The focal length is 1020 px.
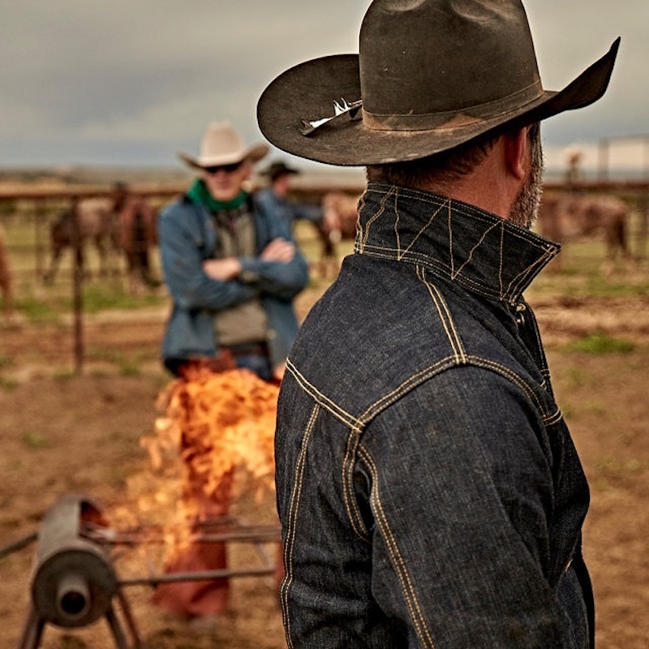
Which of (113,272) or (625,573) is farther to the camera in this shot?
(113,272)

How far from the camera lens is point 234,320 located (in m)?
4.74

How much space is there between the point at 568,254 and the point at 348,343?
959 inches

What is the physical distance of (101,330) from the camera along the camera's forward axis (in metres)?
12.7

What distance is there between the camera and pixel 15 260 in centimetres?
2594

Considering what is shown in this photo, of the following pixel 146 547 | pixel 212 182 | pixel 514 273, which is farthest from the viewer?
pixel 212 182

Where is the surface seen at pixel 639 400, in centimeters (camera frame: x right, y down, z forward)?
(266, 64, 858)

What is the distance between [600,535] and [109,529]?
9.44 ft

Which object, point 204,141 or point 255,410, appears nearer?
point 255,410

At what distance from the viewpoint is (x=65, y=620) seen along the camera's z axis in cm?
352

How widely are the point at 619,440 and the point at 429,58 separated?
6.28m

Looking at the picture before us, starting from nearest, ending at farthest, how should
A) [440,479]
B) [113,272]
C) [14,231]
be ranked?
[440,479], [113,272], [14,231]

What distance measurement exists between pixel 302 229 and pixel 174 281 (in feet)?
106

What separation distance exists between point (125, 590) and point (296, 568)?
145 inches

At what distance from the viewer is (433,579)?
54.1 inches

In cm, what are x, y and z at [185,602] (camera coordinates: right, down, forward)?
(-65, 129, 472)

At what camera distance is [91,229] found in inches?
768

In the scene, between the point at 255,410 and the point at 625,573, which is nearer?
the point at 255,410

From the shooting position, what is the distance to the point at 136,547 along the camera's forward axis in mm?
4184

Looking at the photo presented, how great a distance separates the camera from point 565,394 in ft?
28.9

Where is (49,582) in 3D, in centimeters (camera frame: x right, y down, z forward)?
(-94, 88, 348)

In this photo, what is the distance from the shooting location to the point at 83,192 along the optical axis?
984 centimetres

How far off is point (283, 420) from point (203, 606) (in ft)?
10.5
